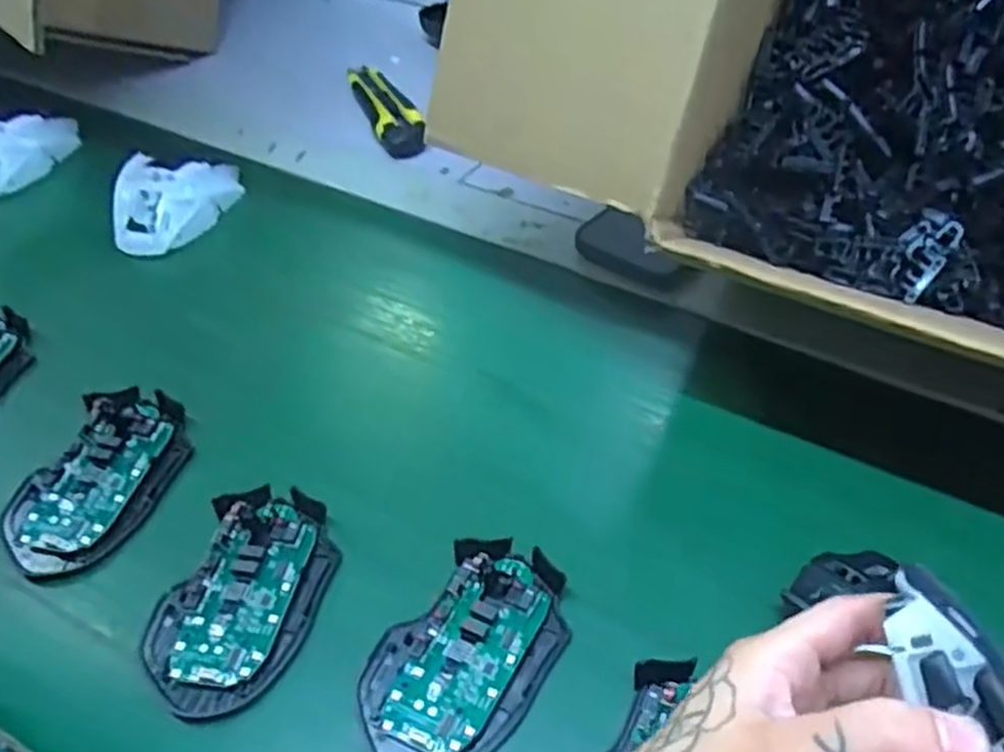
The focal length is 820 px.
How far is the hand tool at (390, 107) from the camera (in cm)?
69.3
